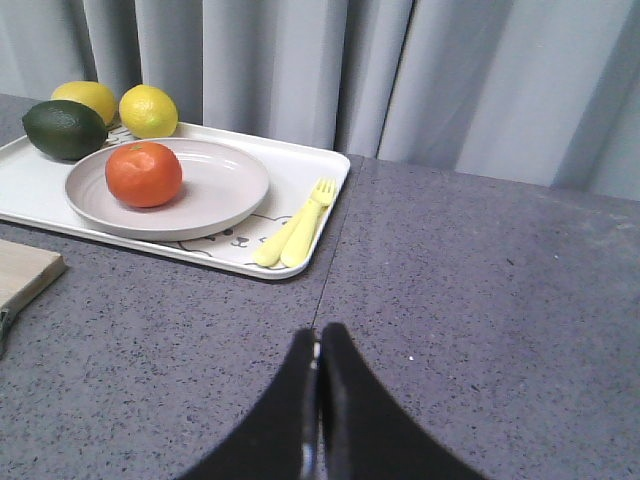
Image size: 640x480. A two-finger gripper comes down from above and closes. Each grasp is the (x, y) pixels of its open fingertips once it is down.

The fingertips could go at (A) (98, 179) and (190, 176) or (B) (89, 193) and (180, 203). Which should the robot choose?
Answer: A

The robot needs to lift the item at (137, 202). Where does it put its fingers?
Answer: [[99, 177], [187, 184]]

